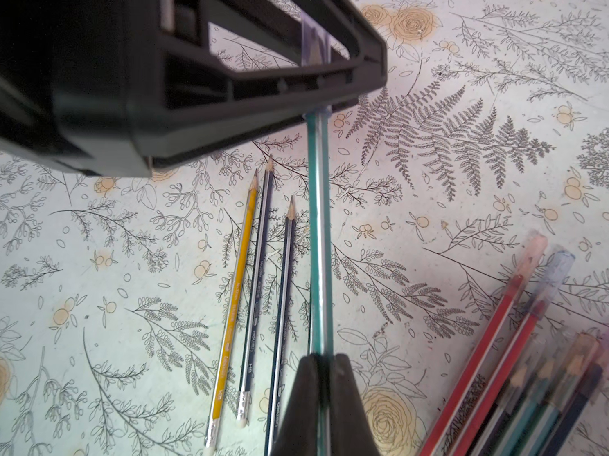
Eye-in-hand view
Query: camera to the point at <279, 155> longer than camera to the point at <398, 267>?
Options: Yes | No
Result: Yes
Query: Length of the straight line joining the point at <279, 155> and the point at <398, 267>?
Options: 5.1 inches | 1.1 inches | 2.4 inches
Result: 5.1 inches
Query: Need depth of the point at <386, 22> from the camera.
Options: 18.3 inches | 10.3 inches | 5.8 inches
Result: 10.3 inches
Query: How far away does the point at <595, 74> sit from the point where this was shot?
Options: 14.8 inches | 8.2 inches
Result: 8.2 inches
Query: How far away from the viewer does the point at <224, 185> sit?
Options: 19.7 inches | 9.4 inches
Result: 9.4 inches
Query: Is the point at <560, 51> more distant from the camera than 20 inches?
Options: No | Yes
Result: No
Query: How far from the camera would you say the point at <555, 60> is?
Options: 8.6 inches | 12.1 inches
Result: 8.6 inches
